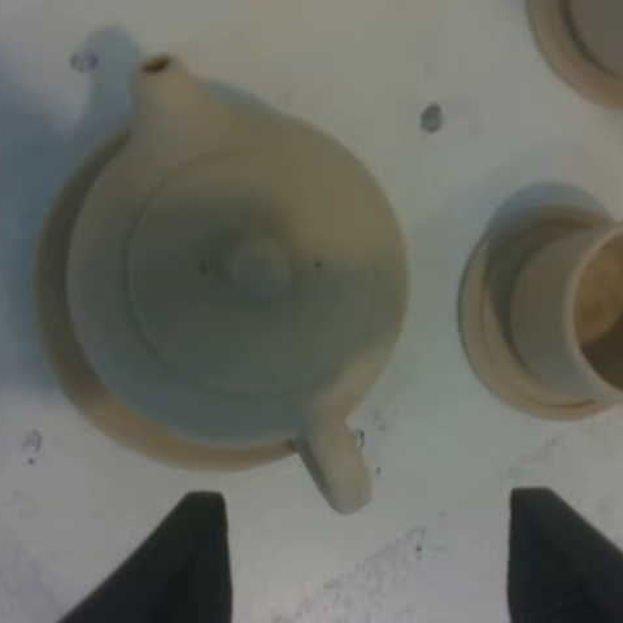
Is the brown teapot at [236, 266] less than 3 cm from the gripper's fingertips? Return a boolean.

False

